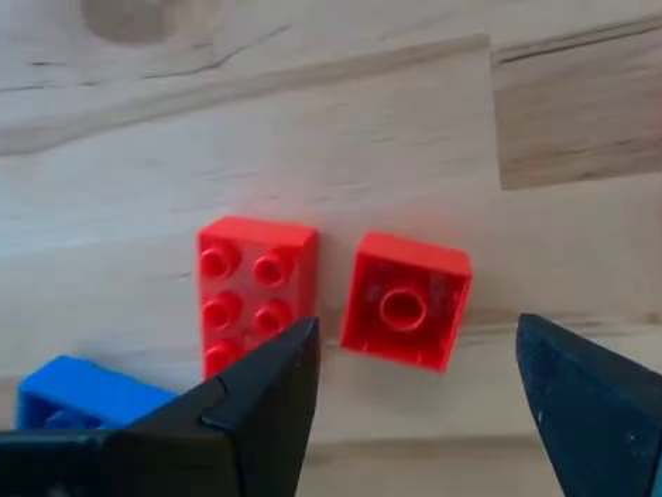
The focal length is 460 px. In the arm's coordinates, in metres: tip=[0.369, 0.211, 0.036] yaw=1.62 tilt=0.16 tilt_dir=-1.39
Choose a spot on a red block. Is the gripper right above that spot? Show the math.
Red block: pixel (410, 274)
Spot straight below the gripper: (430, 290)
Error right in the picture ≈ -0.007 m
Error up in the picture ≈ 0.003 m
Picture right, in the arm's axes = (cos(yaw), sin(yaw)) = (cos(1.62), sin(1.62)) = (-0.049, 0.999)
Picture up, in the arm's axes = (-sin(yaw), cos(yaw)) = (-0.999, -0.049)
Move = error right * picture right + error up * picture up = -0.007 * (-0.049, 0.999) + 0.003 * (-0.999, -0.049) = (-0.003, -0.007) m
New position = tip + move = (0.369, 0.211) + (-0.003, -0.007) = (0.366, 0.204) m
Length of the move = sqrt((-0.003)^2 + (-0.007)^2) = 0.008 m
Lined up (within 0.02 m)? 0.008 < 0.02, so yes
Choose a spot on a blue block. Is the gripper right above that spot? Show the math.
Blue block: pixel (75, 396)
Spot straight below the gripper: (430, 290)
Error right in the picture ≈ -0.121 m
Error up in the picture ≈ -0.046 m
Picture right, in the arm's axes = (cos(yaw), sin(yaw)) = (cos(1.62), sin(1.62)) = (-0.049, 0.999)
Picture up, in the arm's axes = (-sin(yaw), cos(yaw)) = (-0.999, -0.049)
Move = error right * picture right + error up * picture up = -0.121 * (-0.049, 0.999) + (-0.046) * (-0.999, -0.049) = (0.052, -0.119) m
New position = tip + move = (0.369, 0.211) + (0.052, -0.119) = (0.421, 0.092) m
Length of the move = sqrt(0.052^2 + (-0.119)^2) = 0.130 m
Lined up (within 0.02 m)? 0.130 >= 0.02, so no
